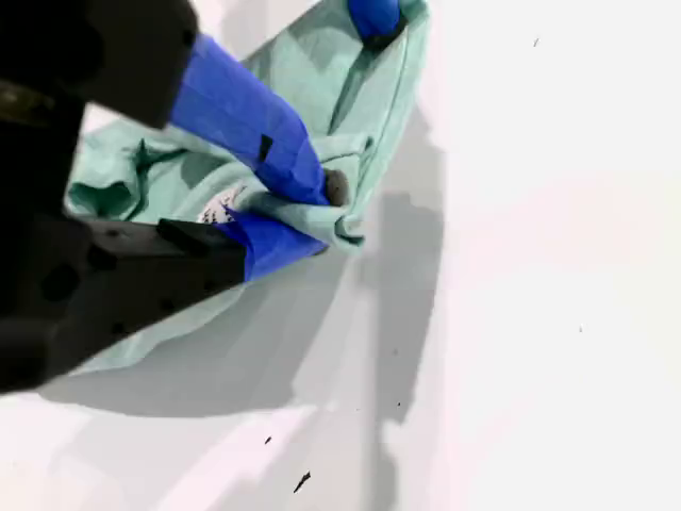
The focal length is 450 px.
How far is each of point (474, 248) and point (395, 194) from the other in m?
0.037

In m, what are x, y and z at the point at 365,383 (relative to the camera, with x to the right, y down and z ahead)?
(0.000, 0.047, 0.144)

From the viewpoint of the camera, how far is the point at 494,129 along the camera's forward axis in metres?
0.166

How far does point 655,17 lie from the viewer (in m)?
0.163

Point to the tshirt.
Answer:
(139, 176)

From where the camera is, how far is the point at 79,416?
175mm

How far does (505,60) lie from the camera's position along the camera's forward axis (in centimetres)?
17.6

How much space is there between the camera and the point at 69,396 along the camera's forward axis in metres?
0.181

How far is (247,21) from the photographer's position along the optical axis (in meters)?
0.243

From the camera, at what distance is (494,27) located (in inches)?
7.25

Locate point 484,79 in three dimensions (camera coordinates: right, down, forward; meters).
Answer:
(0.046, -0.070, 0.175)

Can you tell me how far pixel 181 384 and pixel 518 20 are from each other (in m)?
0.196

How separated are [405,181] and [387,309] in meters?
0.053

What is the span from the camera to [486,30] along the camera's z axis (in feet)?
0.606

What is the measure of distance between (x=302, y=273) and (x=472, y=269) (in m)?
0.061
